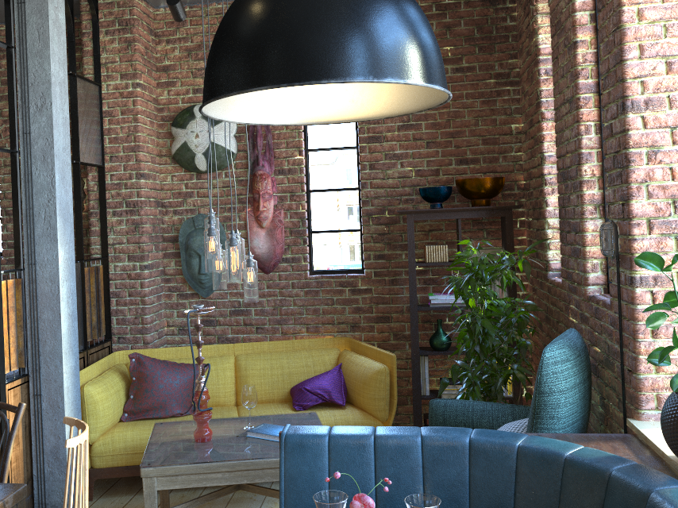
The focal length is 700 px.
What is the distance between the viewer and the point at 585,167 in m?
3.42

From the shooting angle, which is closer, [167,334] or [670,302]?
[670,302]

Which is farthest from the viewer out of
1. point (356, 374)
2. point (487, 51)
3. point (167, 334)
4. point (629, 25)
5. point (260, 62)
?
point (167, 334)

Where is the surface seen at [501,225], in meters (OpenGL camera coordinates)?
(1.11, 0.20, -4.93)

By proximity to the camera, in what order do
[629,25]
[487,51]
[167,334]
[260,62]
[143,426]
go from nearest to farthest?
[260,62]
[629,25]
[143,426]
[487,51]
[167,334]

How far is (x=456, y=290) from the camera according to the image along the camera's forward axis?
4007 millimetres

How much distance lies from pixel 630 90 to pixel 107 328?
377 cm

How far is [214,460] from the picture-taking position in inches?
131

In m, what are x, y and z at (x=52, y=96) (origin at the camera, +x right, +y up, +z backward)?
(-1.60, 0.88, -3.76)

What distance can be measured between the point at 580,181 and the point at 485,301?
1.04 meters

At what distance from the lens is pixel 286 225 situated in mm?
5196

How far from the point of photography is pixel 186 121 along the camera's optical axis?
5097mm

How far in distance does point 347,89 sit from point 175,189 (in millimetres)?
3778

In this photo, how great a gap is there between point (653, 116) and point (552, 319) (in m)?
1.83

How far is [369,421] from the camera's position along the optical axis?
4.48 meters

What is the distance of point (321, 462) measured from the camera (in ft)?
8.65

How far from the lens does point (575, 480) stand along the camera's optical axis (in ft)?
7.70

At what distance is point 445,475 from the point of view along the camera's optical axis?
258cm

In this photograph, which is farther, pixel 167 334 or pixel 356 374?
pixel 167 334

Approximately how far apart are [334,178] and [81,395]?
2365 mm

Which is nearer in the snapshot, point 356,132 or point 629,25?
point 629,25

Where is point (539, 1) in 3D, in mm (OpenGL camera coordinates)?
(1203, 1523, -4263)

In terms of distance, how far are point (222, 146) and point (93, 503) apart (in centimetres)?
255
